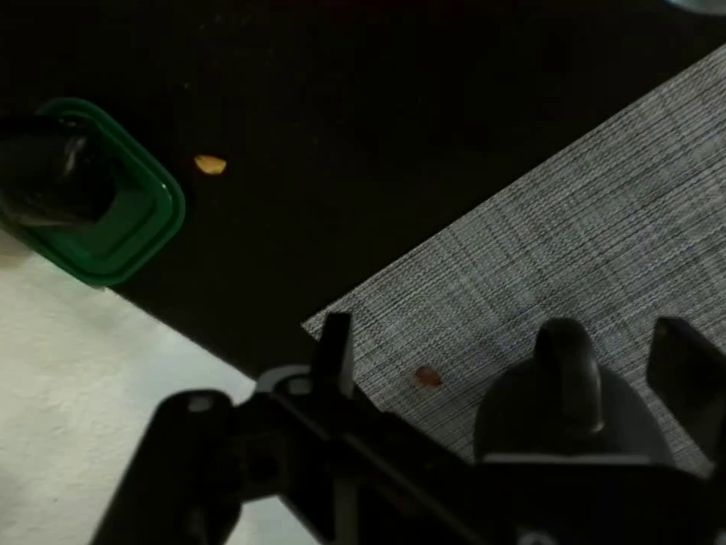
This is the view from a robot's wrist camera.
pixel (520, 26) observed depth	27.3 cm.
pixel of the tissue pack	Not in view.
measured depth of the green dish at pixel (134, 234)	32.7 cm.
